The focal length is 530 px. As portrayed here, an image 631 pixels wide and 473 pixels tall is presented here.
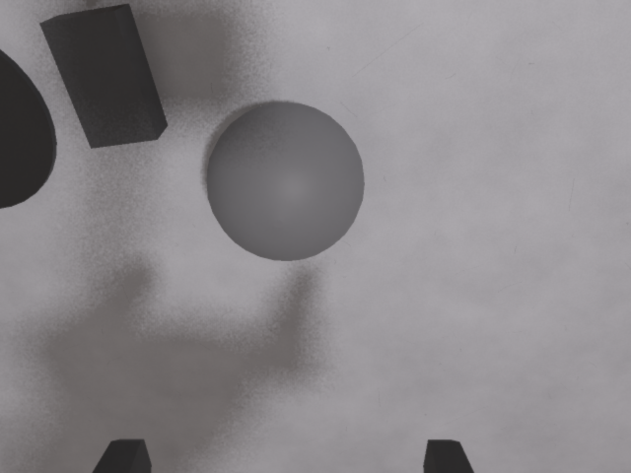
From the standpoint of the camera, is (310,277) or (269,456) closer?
(310,277)

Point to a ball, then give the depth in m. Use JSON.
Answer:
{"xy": [285, 181], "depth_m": 0.191}

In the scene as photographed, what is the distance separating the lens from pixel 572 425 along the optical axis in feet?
1.153

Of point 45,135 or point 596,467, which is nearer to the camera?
point 45,135

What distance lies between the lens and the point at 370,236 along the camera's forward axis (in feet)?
0.908

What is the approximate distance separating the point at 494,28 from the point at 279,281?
0.166m

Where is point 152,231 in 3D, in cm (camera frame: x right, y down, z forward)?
(-8.7, -0.3, 28.1)

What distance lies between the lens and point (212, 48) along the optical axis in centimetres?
22.8

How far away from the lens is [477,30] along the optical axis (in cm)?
21.9

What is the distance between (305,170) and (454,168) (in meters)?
0.094

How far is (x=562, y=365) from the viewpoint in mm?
322

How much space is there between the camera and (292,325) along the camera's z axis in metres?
0.314

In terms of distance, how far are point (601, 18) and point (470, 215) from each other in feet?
0.334

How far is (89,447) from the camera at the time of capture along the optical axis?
38.8 cm

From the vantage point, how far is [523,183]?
25.6cm

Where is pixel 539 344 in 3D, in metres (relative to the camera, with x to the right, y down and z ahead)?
(0.134, 0.064, 0.313)

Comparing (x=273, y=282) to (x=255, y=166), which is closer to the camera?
(x=255, y=166)

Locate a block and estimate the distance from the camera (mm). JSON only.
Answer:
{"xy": [106, 75], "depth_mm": 218}

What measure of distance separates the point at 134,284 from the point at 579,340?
262mm
